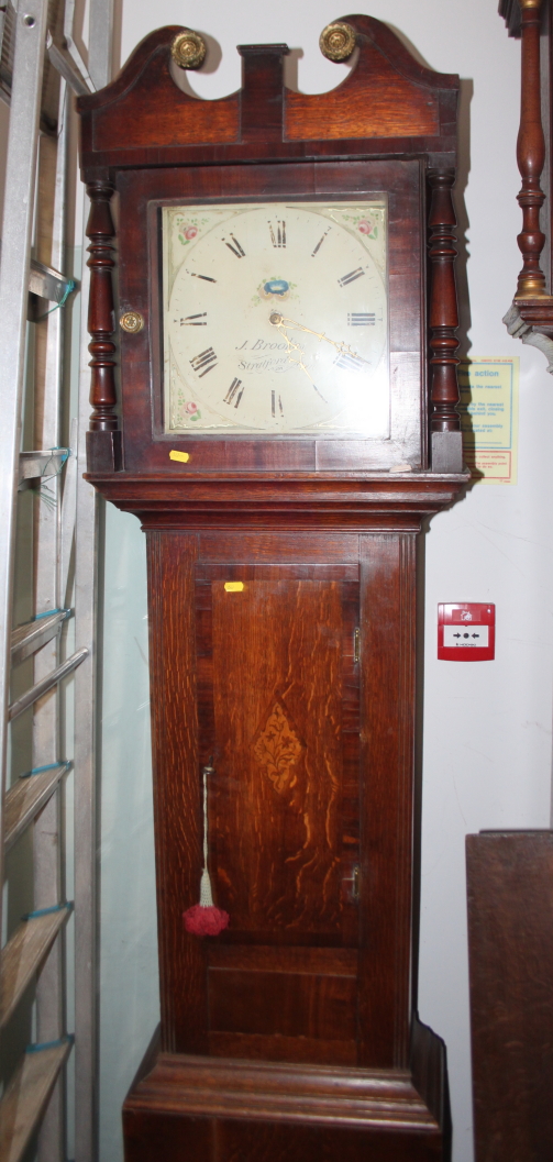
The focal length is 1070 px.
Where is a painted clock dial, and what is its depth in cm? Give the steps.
Pixel: (275, 319)
Endpoints: (254, 205), (301, 434)
Apparent size = sqrt((301 - 254)^2 + (434 - 205)^2) = 234 px
True size ≈ 33.1 cm
Distance from the camera = focal length * true size / apparent size = 1070 * 33.1 / 234 = 151.4 cm
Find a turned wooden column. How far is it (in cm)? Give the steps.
Pixel: (102, 331)
Endpoints: (100, 180), (107, 468)
Apparent size = sqrt((107 - 100)^2 + (468 - 180)^2) = 288 px
True size ≈ 41.0 cm
Distance from the camera = focal length * true size / apparent size = 1070 * 41.0 / 288 = 152.3 cm
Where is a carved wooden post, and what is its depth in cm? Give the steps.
Pixel: (443, 325)
Endpoints: (441, 169), (445, 469)
Apparent size = sqrt((445 - 441)^2 + (469 - 169)^2) = 300 px
True size ≈ 41.3 cm
Distance from the camera = focal length * true size / apparent size = 1070 * 41.3 / 300 = 147.3 cm
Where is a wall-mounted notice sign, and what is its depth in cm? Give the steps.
Pixel: (490, 419)
Endpoints: (487, 360), (493, 484)
Apparent size = sqrt((493 - 487)^2 + (484 - 360)^2) = 124 px
True size ≈ 20.3 cm
Distance from the camera = focal length * true size / apparent size = 1070 * 20.3 / 124 = 175.2 cm
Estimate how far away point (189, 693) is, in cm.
159.5
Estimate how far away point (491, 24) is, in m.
1.690
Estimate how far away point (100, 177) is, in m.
1.509
